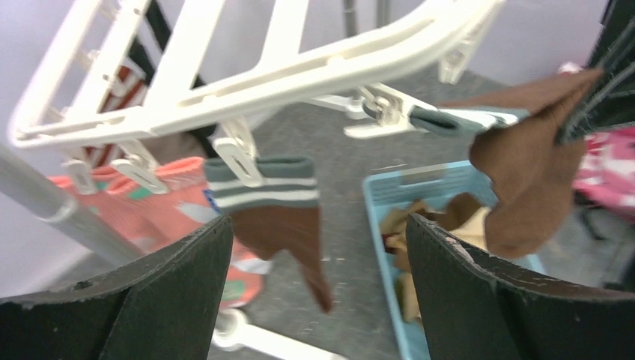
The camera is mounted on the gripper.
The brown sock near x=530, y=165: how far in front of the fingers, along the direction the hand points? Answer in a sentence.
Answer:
Projected onto the approach axis, the distance from the fingertips to the brown sock near x=530, y=165 comes to 0.063 m.
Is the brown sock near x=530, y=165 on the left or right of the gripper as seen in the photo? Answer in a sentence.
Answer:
Aligning the TCP with the brown sock near x=530, y=165 requires a shift to the right.
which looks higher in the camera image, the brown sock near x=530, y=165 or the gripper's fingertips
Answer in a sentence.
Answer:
The brown sock near x=530, y=165 is higher in the camera image.
